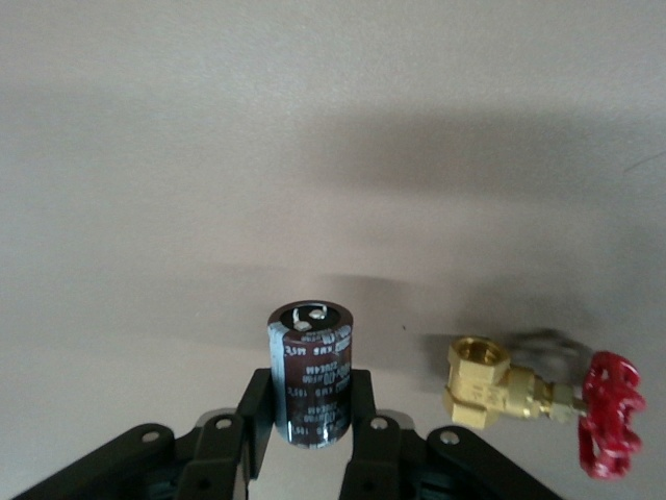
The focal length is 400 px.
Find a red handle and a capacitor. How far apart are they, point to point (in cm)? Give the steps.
Red handle: pixel (611, 396), depth ~ 15.2 cm
Capacitor: pixel (308, 330), depth ~ 13.5 cm
Difference in the image plane ~ 11.7 cm
Depth difference = 15.2 - 13.5 = 1.7 cm
Straight-line distance = sqrt(difference in the image plane**2 + depth difference**2) = sqrt(11.7**2 + 1.7**2) = 11.8 cm
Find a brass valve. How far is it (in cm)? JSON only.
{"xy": [486, 388], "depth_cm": 17.6}
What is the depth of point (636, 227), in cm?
16.8
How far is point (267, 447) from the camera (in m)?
0.238
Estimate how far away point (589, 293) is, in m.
0.180
